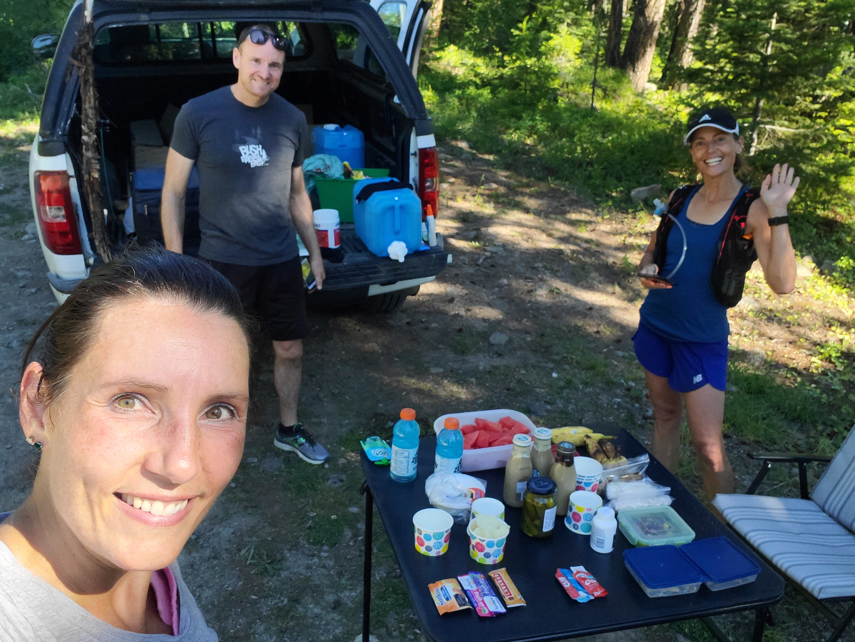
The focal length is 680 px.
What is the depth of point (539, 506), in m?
2.24
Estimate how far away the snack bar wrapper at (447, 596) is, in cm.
199.6
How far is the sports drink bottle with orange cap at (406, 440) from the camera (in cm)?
247.9
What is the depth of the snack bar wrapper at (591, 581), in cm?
209.4
